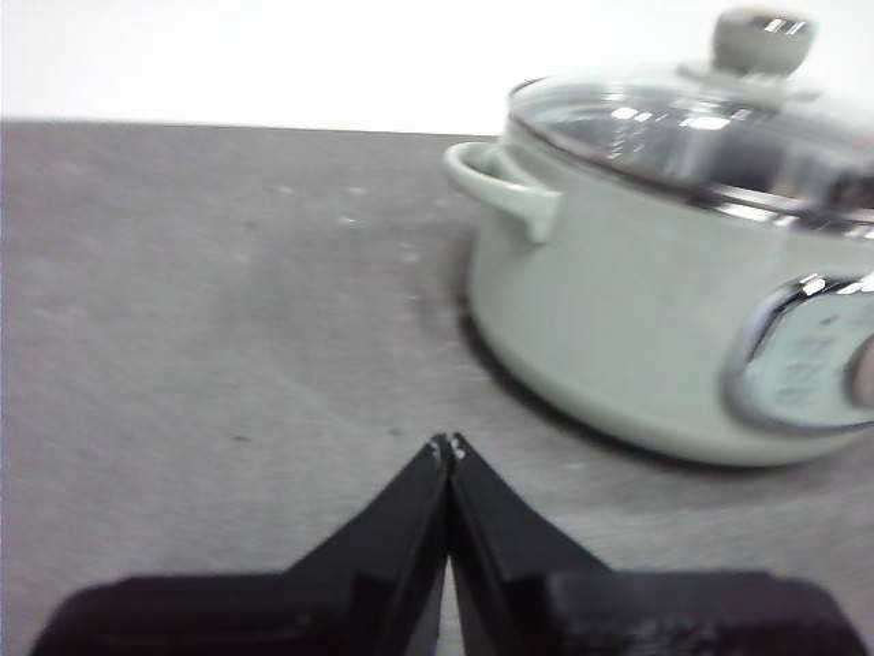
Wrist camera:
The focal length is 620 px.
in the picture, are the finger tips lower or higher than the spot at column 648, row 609 Higher.
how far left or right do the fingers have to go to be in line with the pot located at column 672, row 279 9.2 cm right.
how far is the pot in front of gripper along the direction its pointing 13.0 cm.
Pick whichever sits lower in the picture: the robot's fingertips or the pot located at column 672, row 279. The robot's fingertips.
